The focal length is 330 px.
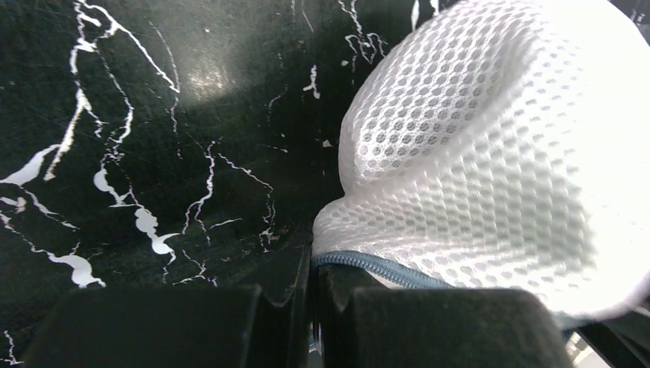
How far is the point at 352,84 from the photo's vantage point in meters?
0.174

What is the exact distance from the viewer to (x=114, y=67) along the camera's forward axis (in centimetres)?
11.8

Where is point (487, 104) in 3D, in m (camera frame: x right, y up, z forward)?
(0.048, 0.024, 0.094)

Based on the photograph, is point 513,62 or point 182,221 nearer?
point 513,62

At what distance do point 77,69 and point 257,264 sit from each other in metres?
0.130

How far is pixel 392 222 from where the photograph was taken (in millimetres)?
103

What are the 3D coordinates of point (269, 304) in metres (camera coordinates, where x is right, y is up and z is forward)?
(-0.006, -0.014, 0.041)

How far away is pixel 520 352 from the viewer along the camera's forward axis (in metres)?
0.030

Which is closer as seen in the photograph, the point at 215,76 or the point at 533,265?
the point at 533,265

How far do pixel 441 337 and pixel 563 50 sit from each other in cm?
9.9

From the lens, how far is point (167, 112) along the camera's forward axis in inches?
5.26

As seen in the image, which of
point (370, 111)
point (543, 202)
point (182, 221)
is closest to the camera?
point (543, 202)

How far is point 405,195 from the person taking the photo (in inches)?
3.96

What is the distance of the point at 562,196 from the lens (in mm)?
85

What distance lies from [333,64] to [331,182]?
0.223ft

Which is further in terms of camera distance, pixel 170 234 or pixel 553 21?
pixel 170 234

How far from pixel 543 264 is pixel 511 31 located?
70 mm

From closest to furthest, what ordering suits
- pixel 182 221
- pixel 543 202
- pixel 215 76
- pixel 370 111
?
pixel 543 202
pixel 370 111
pixel 215 76
pixel 182 221

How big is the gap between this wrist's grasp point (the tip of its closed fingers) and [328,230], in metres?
0.038

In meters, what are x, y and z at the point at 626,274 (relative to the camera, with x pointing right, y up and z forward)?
(0.085, -0.024, 0.091)

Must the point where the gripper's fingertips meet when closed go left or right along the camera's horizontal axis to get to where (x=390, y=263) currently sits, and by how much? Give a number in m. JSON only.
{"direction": "right", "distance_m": 0.022}

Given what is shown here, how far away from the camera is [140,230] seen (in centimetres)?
15.0

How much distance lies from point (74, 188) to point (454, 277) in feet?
0.461

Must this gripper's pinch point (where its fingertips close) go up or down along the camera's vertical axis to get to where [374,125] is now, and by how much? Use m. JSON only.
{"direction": "up", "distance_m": 0.039}

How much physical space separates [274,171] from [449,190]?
100mm

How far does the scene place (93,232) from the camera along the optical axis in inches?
5.51

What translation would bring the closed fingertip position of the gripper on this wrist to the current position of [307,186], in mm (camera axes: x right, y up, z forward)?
(-4, 18, 41)
